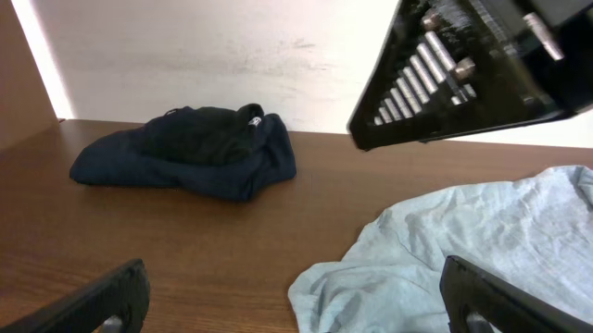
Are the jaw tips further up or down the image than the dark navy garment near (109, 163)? down
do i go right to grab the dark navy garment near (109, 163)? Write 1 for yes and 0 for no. 0
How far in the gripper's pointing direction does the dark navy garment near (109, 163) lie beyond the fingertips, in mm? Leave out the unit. 300
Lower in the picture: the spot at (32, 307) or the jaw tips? the spot at (32, 307)
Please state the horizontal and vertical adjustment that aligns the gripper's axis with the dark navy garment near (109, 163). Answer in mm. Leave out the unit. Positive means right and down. (-258, 104)
